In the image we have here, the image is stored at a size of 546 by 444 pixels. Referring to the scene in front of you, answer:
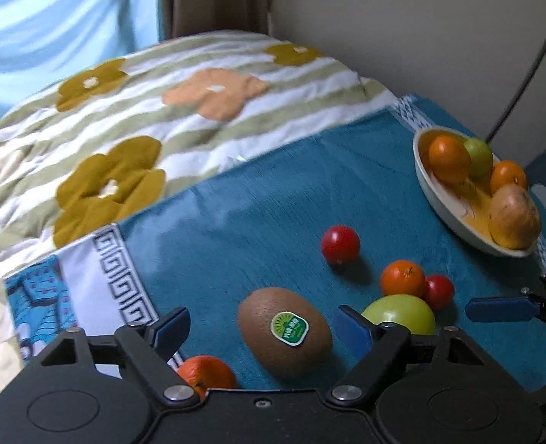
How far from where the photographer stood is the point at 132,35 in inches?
41.21

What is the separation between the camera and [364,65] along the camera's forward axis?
0.990 m

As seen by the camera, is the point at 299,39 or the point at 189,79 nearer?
the point at 189,79

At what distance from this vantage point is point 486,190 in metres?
0.308

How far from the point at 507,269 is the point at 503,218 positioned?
0.066 meters

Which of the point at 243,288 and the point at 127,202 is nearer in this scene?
the point at 243,288

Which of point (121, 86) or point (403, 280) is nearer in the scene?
point (403, 280)

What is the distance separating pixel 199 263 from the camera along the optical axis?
21.6 cm

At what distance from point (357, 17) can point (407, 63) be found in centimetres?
26.9

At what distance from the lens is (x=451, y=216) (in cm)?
23.6

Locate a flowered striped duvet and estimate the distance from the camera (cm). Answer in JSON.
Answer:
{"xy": [122, 134], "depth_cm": 57.9}

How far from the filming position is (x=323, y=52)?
3.609 feet

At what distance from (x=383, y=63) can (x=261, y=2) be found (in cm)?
69.6

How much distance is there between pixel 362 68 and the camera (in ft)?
3.302

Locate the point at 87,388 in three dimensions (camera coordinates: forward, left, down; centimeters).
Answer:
(5.0, 4.6, 4.0)

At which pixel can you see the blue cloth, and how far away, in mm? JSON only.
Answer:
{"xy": [252, 218], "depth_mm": 246}

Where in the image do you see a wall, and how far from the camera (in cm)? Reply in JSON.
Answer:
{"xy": [421, 36], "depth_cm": 72.7}

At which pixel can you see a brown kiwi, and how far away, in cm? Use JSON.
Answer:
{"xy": [283, 332], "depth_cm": 15.5}

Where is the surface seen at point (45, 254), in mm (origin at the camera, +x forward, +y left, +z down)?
(407, 429, 51)

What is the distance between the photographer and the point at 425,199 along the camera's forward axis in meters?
0.282

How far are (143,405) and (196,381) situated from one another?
0.333ft
